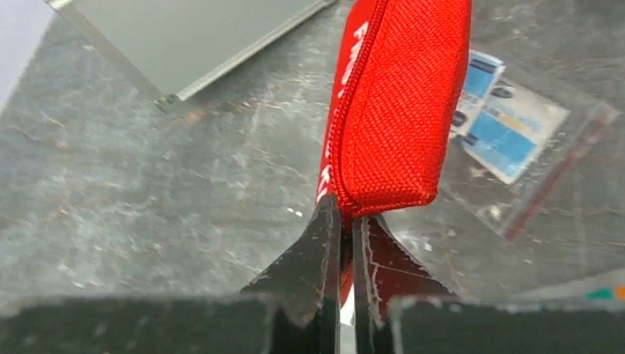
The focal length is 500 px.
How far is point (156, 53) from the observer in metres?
0.33

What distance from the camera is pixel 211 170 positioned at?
14.95 inches

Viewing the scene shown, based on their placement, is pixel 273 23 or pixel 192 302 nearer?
pixel 192 302

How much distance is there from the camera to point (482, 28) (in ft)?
1.00

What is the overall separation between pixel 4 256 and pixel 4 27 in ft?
0.94

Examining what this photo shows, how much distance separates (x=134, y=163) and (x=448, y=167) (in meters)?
0.26

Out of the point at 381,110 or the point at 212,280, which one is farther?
the point at 212,280

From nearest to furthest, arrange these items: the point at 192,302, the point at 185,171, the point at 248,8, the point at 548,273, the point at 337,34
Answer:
the point at 192,302 < the point at 548,273 < the point at 248,8 < the point at 337,34 < the point at 185,171

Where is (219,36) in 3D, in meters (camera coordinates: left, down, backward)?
(0.063, -0.096, -0.341)

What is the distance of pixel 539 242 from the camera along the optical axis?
254 mm

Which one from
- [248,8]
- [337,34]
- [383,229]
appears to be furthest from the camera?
[337,34]

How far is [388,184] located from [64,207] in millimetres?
408

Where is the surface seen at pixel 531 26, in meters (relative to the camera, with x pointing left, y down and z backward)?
(-0.133, -0.092, -0.289)

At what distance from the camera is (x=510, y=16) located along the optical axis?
0.975 feet

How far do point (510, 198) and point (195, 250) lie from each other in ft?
0.72

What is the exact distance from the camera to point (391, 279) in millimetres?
85

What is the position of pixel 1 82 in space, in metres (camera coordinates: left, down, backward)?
(0.337, -0.104, -0.567)

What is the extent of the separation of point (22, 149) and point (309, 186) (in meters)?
0.33

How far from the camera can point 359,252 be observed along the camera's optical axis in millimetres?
100

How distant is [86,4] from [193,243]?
172 millimetres

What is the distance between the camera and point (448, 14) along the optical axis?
0.13m

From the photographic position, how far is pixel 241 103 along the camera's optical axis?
38.5 centimetres

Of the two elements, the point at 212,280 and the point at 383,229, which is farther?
the point at 212,280
